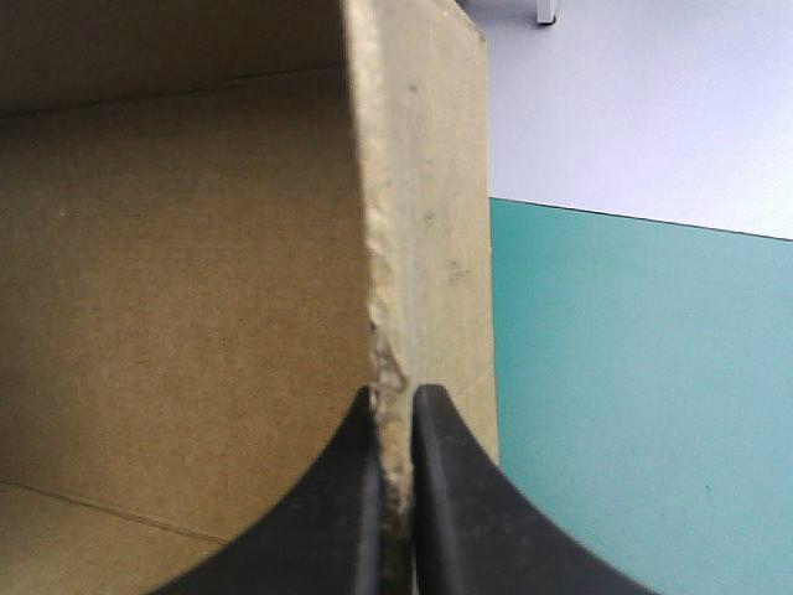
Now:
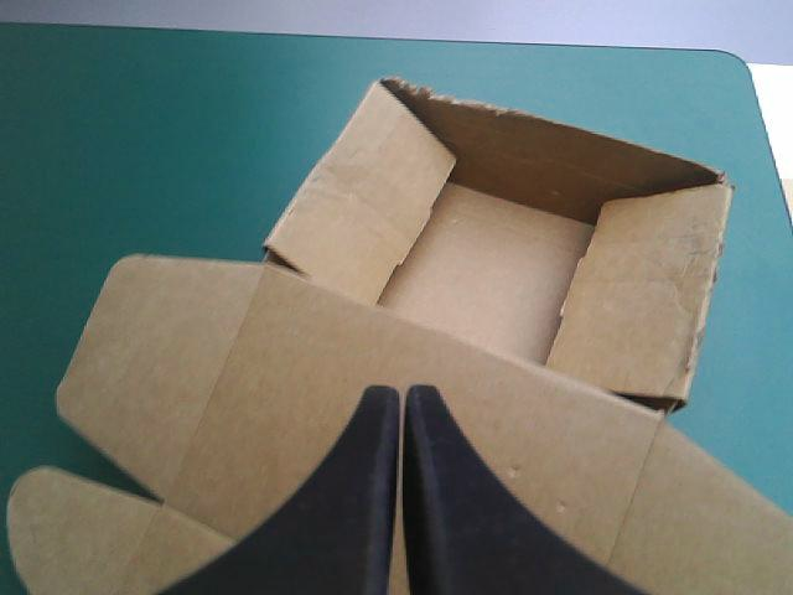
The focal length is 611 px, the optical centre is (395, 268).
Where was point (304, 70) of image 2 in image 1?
[591, 265]
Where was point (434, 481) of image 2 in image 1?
on the gripper
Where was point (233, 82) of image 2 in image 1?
[502, 269]
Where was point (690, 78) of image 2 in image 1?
out of view
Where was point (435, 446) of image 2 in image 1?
on the gripper
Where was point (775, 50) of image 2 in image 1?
out of view
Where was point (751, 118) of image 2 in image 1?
out of view
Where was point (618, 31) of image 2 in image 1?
out of view
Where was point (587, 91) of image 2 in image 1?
out of view
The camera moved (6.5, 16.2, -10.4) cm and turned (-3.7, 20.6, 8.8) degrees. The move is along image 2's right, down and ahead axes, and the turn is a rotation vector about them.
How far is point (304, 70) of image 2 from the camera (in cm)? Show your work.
Same point in image 1: (591, 265)
Lens distortion: small
With the camera's turn undone = (591, 265) rotated by (3.7, -20.6, -8.8) degrees = (360, 214)
Disparity in y = 214 - 70 = 144 px
Pixels from centre = 214 - 268 = -54 px
Depth = (focal length × move down - pixels from centre × move ahead) / disparity = (611 × 16.2 - (-54) × (-10.4)) / 144 = (9898.2 - 561.6) / 144 = 9336.6 / 144 = 64.8 cm
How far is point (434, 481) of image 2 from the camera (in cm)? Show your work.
Same point in image 1: it moves with the camera, so can't triangulate
Estimated depth ≈ 8.4 cm
